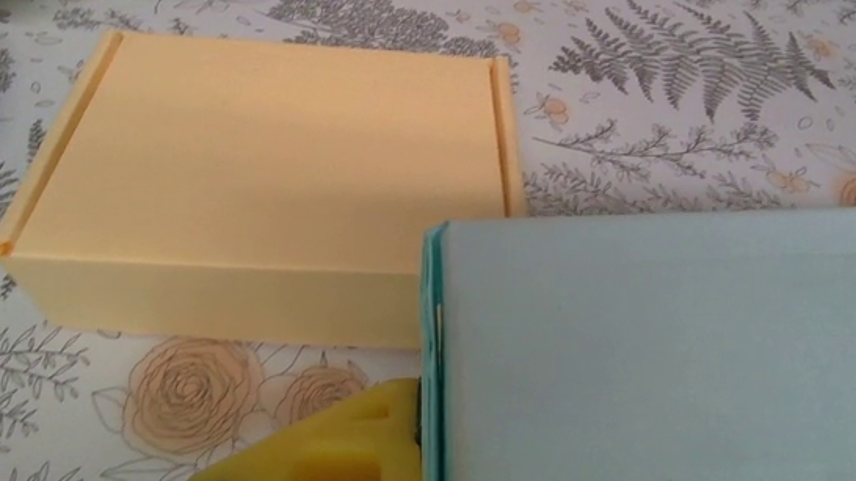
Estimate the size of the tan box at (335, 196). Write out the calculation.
Actual size ≈ 15.1 cm
Edges: (27, 175), (525, 209)
Size in the image = √((525 − 27)² + (209 − 175)²) = 499 px
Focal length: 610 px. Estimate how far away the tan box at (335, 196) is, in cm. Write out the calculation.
Depth = focal length × actual size ÷ size in the image = 610 × 15.1 ÷ 499 = 18.5 cm
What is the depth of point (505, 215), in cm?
19.2
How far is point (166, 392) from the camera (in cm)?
18.6
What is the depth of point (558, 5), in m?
0.344
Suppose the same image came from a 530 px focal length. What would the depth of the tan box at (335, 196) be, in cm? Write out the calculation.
Depth = focal length × actual size ÷ size in the image = 530 × 15.1 ÷ 499 = 16.0 cm
